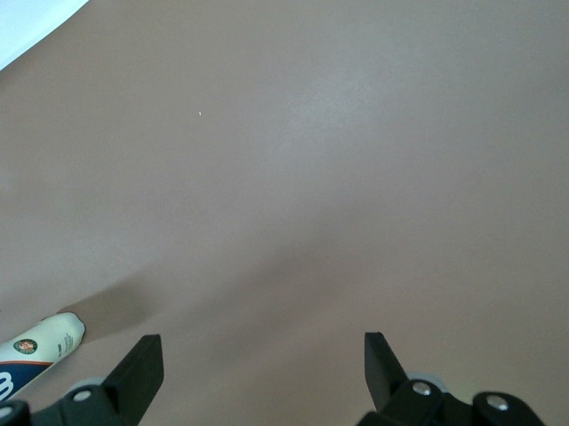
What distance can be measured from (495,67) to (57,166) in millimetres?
730

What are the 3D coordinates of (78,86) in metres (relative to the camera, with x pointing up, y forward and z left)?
(0.211, 0.561, 0.342)

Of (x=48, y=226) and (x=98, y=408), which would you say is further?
(x=48, y=226)

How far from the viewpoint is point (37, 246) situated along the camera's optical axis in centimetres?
60.1

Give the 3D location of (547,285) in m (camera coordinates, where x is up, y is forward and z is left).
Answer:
(-0.118, 0.567, -0.434)

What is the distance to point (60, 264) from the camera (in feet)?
1.979

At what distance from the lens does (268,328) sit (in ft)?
1.970

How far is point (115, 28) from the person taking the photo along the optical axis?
1.793 feet

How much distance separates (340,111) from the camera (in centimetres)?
54.7

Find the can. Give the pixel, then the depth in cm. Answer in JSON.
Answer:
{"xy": [37, 351], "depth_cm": 51.0}

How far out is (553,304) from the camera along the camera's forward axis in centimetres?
57.1

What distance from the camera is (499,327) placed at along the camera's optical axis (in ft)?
1.904

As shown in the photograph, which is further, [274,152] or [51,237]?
[51,237]

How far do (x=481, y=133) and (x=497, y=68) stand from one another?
0.328 feet

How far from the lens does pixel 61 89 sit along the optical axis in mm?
563

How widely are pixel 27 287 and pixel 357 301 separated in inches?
23.17

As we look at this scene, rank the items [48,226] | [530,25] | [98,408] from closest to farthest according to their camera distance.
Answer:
[98,408]
[530,25]
[48,226]

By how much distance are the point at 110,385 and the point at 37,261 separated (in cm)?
62.4
